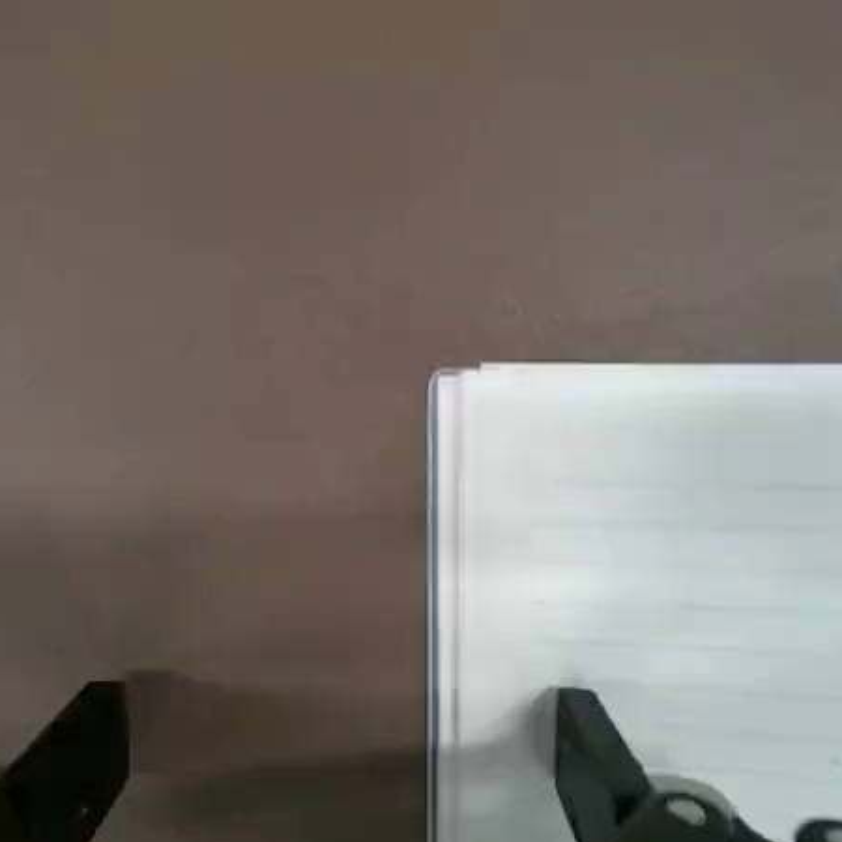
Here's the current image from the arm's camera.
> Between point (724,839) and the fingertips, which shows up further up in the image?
The fingertips are further up in the image.
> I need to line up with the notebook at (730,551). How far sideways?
3.1 inches right, more or less.
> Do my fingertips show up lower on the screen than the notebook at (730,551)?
Yes.
